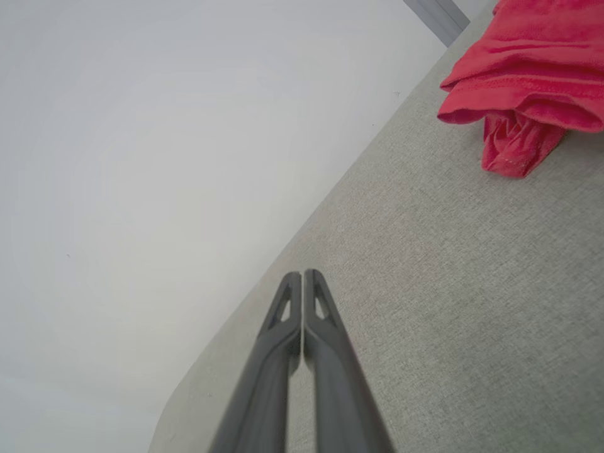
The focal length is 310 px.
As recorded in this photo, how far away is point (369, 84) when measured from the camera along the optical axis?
515 mm

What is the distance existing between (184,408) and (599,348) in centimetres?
54.2

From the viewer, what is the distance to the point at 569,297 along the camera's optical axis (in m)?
0.141

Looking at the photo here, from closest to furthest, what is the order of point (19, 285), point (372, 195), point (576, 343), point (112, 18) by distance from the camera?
point (576, 343) < point (372, 195) < point (112, 18) < point (19, 285)

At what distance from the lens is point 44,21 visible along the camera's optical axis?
397 mm

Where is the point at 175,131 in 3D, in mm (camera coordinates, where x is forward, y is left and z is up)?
(501, 207, 156)

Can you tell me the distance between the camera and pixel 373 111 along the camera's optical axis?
533 millimetres

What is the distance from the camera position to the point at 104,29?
0.418m

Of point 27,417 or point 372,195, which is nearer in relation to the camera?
point 372,195

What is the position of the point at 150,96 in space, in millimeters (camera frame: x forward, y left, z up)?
(472, 235, 202)

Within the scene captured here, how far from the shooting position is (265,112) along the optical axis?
1.679 feet

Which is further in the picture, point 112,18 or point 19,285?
point 19,285

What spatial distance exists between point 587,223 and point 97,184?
615 mm

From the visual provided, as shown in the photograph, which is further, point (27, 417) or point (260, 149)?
point (27, 417)

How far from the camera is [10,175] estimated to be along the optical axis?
1.608 feet

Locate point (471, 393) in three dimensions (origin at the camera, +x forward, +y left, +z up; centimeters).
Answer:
(15.7, -8.6, -8.5)

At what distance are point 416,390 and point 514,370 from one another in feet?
0.180

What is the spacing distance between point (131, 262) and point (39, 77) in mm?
335

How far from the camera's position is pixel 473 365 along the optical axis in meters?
0.162

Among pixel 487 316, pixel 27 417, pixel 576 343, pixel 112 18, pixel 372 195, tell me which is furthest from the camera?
pixel 27 417

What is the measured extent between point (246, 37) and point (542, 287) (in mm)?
487

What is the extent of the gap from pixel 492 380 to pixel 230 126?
1.583 ft

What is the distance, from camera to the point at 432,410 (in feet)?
0.553
